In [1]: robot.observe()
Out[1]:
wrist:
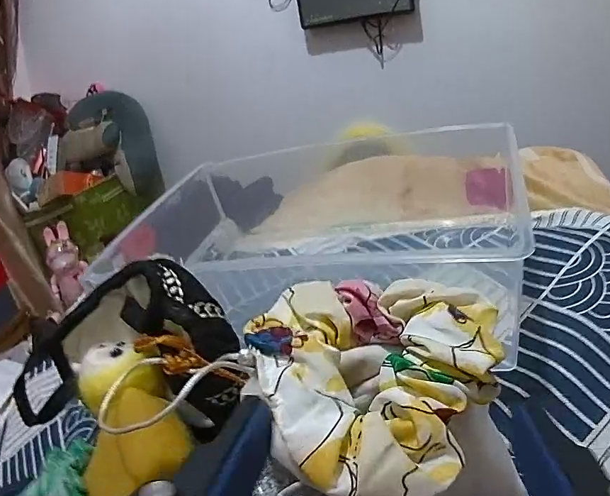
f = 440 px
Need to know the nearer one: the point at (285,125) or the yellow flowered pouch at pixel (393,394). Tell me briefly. I'd say the yellow flowered pouch at pixel (393,394).
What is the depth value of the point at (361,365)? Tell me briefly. The depth is 5.4 inches.
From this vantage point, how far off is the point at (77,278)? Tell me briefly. 43.0 inches from the camera.
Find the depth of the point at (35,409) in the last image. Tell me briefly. Roughly 11.3 inches from the viewpoint.
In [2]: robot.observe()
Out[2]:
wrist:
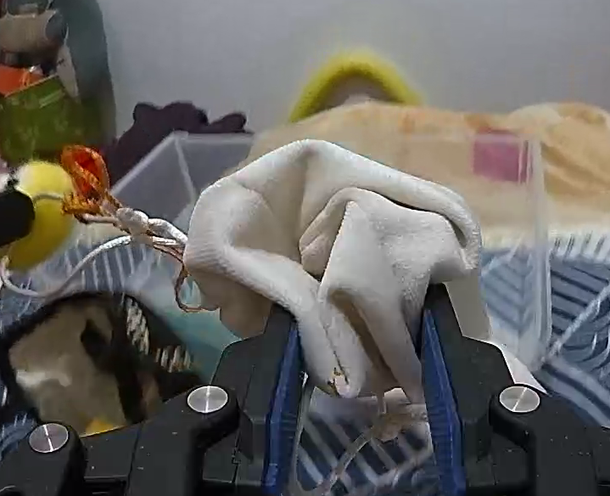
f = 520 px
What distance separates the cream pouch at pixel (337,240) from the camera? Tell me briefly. 4.4 inches, roughly.
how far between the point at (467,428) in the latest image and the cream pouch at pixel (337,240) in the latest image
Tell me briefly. About 2.0 inches, straight-line.
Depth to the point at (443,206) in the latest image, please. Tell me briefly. I'd say 4.7 inches.
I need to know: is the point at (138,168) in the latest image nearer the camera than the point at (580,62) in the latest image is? Yes
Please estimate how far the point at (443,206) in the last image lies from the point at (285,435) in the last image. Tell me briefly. Around 2.5 inches, point to point.
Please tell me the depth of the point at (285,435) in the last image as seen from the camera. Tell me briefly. Roughly 3.4 inches.
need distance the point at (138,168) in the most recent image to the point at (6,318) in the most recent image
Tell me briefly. Just about 6.5 inches.
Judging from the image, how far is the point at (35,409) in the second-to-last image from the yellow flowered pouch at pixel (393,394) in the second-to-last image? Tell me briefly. Somewhere around 12.3 inches.
